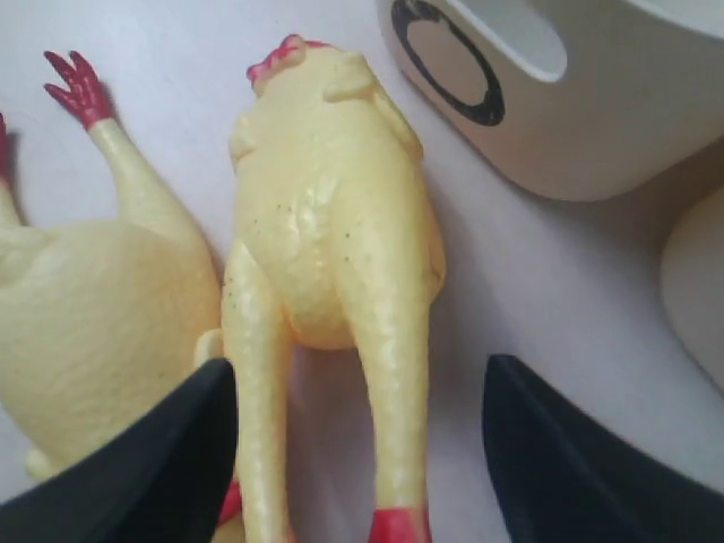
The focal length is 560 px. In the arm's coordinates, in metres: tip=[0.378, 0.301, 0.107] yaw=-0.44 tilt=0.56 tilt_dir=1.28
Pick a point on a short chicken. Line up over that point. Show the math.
Short chicken: pixel (327, 226)
Going straight down, the gripper lands at: (365, 390)
Gap right in the picture ≈ -0.014 m
Gap up in the picture ≈ 0.051 m
Picture right, in the arm's axes = (cos(yaw), sin(yaw)) = (cos(-0.44), sin(-0.44)) = (0.905, -0.426)
Picture up, in the arm's axes = (-sin(yaw), cos(yaw)) = (0.426, 0.905)
Move = gap right · picture right + gap up · picture up = -0.014 · (0.905, -0.426) + 0.051 · (0.426, 0.905) = (0.009, 0.052) m
Goal = tip + move = (0.378, 0.301) + (0.009, 0.052) = (0.387, 0.353) m
Length of the move = √(0.009² + 0.052²) = 0.053 m
Lined up before moving (within 0.02 m)? 0.053 ≥ 0.02, so no
